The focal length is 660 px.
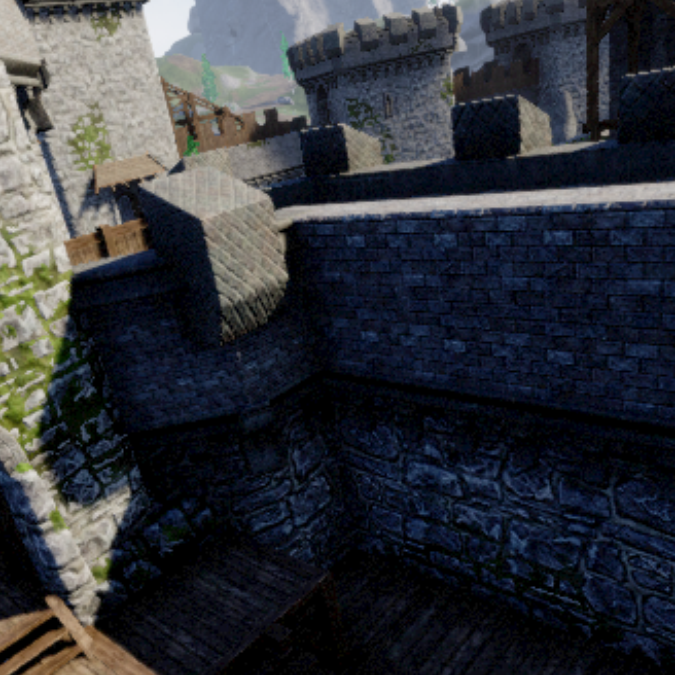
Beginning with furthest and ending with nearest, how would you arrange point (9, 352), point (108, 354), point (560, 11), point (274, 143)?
point (560, 11)
point (274, 143)
point (108, 354)
point (9, 352)

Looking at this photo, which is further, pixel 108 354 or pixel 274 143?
pixel 274 143

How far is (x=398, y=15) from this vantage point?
183 feet

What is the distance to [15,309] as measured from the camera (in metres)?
8.63

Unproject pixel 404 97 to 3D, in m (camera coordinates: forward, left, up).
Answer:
(58.26, -5.28, 19.56)

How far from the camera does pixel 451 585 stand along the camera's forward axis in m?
12.1

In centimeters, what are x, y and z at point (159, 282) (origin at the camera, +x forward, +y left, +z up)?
(942, 257, 75)

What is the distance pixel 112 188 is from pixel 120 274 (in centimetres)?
3737

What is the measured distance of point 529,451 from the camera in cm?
978

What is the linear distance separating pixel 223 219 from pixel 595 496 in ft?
21.4

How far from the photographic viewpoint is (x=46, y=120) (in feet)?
50.3

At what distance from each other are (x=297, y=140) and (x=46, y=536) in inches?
2021

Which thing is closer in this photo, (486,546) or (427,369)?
(427,369)

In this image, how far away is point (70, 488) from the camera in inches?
369

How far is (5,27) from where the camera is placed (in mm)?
13402

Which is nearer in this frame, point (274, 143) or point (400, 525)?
point (400, 525)

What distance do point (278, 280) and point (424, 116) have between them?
53085 mm

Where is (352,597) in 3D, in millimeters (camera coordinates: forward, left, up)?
(12136, -276, -4997)

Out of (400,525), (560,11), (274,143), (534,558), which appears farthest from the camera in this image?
(560,11)

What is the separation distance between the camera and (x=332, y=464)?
42.0 ft

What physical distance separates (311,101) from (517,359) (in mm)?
59186

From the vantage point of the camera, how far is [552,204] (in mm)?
8073

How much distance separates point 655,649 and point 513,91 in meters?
62.1
